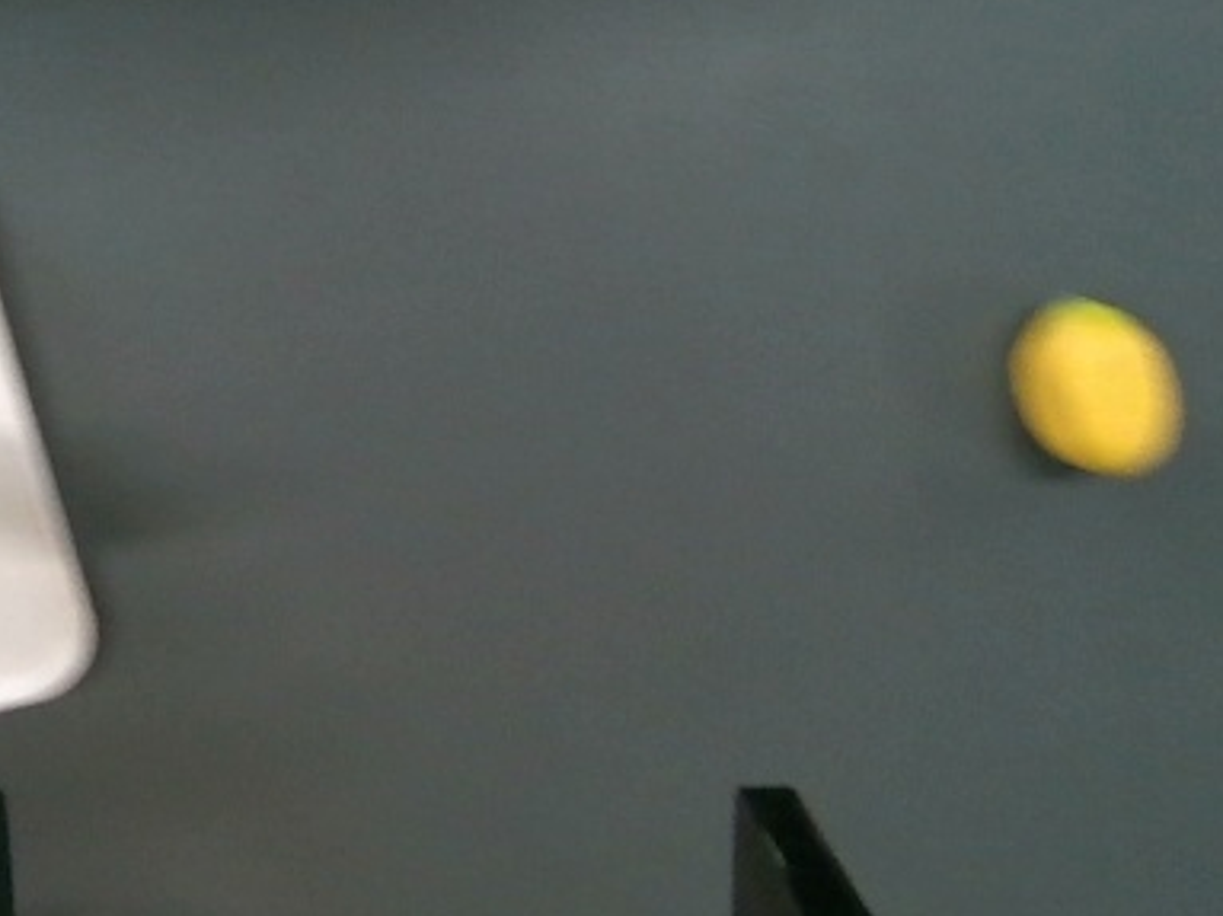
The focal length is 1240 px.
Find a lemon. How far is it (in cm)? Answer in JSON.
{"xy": [1090, 390], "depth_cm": 56.7}
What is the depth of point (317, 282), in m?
0.576
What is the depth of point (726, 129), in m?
0.584
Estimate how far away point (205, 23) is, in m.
0.559
